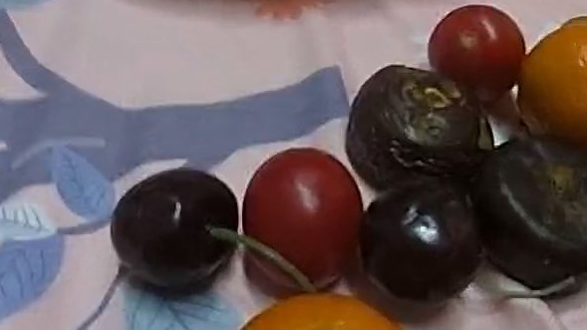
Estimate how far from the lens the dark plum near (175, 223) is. From the lens, the dark plum near (175, 223) is about 5.1 inches away.
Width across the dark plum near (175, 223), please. For the dark plum near (175, 223), the width is 1.1 inches.
